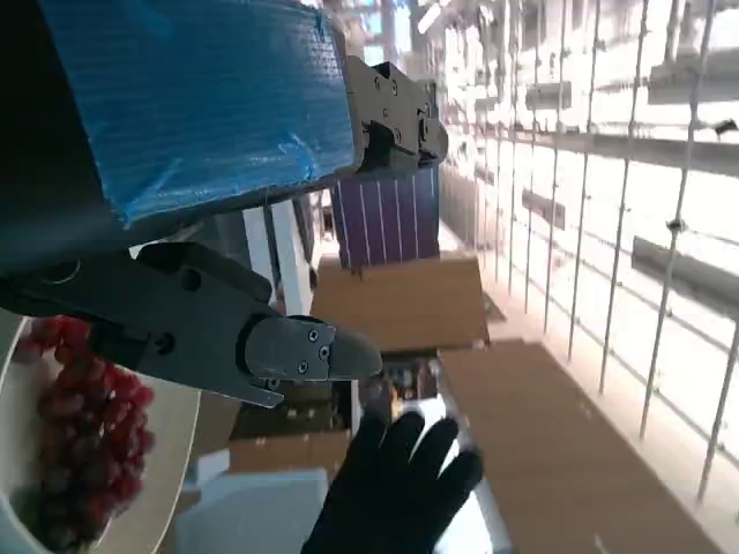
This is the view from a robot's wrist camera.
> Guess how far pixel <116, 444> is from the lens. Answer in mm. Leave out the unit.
313
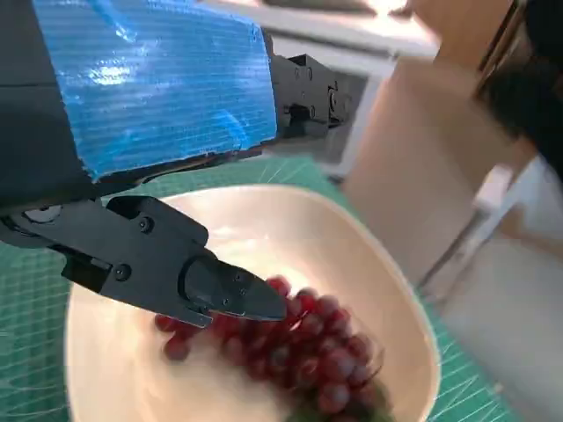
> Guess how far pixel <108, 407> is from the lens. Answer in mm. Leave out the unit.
192
